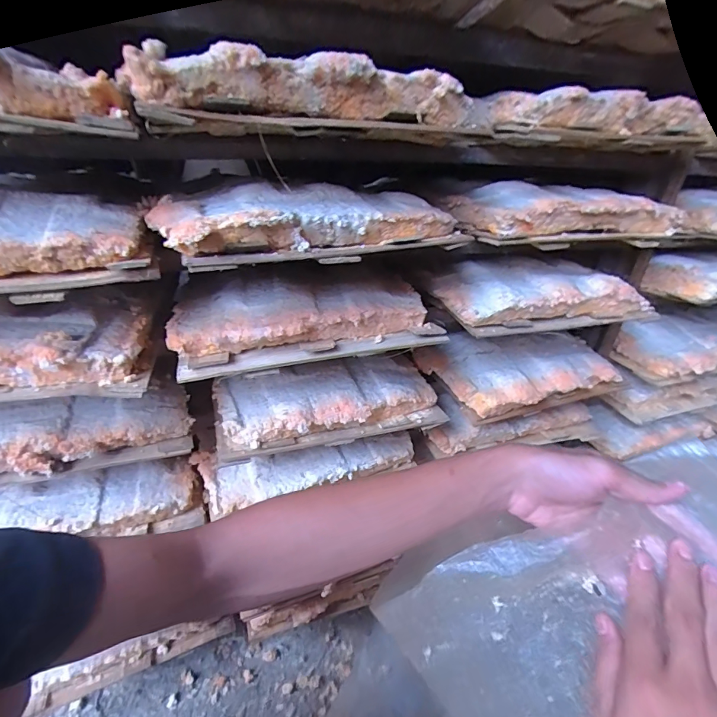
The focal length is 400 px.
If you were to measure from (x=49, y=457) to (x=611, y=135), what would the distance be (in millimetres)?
515

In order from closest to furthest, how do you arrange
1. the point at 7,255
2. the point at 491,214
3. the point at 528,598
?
the point at 7,255
the point at 528,598
the point at 491,214

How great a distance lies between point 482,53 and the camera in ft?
1.104

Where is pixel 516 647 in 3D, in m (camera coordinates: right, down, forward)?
(0.116, 0.212, 0.296)

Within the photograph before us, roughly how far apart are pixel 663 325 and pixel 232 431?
576 millimetres

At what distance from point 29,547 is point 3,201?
21.0 centimetres

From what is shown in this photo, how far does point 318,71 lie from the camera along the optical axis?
0.735 ft

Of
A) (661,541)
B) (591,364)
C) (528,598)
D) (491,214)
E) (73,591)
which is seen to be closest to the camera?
(73,591)

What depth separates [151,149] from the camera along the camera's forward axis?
11.36 inches

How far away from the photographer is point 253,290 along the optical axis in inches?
14.26

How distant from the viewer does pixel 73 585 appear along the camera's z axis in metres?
0.205

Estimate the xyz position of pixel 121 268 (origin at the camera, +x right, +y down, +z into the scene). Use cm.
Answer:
(-14.9, -5.7, 25.5)

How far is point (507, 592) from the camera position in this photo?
293 millimetres

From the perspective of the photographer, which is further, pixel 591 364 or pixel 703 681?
pixel 591 364

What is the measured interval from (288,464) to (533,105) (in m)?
0.375

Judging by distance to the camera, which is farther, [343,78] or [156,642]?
[156,642]

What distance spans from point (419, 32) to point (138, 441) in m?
0.408

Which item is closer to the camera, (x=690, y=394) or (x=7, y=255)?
(x=7, y=255)

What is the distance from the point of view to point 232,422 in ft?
1.185

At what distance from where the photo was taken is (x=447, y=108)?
0.271 m

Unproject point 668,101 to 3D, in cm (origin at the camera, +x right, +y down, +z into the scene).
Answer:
(25.2, -20.9, 32.9)

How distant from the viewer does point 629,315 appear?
0.424 meters

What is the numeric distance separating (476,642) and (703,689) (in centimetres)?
13.6
